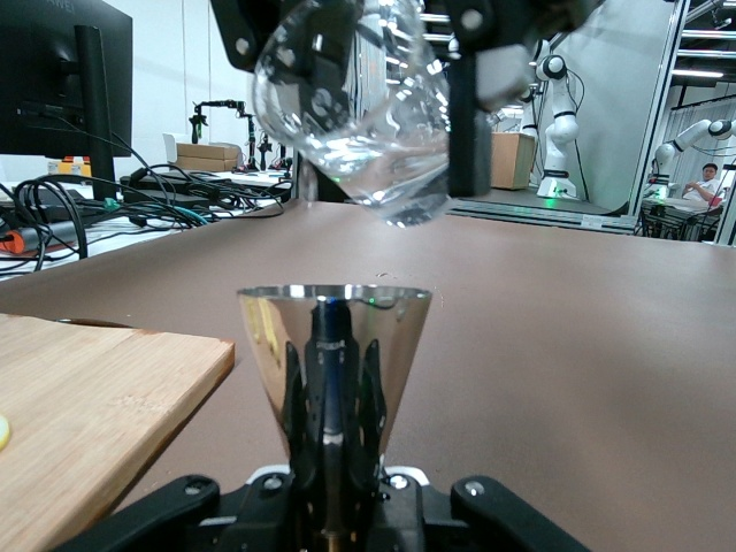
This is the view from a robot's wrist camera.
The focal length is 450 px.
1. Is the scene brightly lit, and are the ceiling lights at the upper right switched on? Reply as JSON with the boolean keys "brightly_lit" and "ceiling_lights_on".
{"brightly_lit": true, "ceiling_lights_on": true}
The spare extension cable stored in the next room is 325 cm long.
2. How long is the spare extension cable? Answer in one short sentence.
The spare extension cable is 325 cm long.
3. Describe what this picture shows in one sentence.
A black gripper holds a shiny metal jigger over a brown tabletop while another gripper holds a clear glass vessel above it, with a wooden board, cables, a monitor and white robot arms around them.
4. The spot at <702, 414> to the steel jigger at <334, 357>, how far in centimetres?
Approximately 33.7cm.
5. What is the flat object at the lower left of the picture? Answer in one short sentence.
It is a light wooden board.
